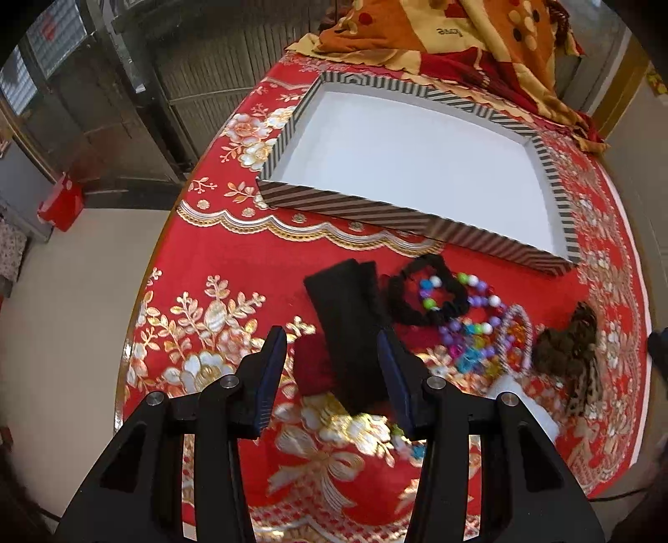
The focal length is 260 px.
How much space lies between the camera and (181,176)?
1.145 metres

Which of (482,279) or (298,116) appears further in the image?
(298,116)

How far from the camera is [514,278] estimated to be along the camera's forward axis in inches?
8.02

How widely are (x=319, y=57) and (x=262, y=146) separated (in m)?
0.289

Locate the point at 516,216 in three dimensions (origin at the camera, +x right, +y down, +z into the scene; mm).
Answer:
(208, -64, 228)

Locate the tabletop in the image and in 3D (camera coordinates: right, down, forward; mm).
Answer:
[234, 233], at (-88, -36, 223)

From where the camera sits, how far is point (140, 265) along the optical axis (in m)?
1.116

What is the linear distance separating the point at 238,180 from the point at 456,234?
21.8 centimetres

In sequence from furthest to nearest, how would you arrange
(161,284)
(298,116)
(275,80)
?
(275,80), (298,116), (161,284)

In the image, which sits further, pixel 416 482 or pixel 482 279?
pixel 482 279

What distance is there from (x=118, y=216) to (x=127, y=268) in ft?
1.488

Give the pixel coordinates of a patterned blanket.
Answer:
(459, 37)

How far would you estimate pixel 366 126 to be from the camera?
0.897ft

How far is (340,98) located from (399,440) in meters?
0.394

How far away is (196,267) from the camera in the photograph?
0.209 metres

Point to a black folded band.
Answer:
(346, 317)

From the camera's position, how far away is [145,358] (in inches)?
6.82

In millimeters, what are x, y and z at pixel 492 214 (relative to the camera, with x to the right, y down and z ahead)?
(169, -62, 227)

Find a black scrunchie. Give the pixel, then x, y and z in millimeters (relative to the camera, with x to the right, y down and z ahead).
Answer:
(400, 301), at (49, 20, 176)

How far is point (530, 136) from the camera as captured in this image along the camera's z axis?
10.13 inches

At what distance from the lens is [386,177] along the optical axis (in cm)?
24.2

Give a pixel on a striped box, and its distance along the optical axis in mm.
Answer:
(346,205), 201 mm
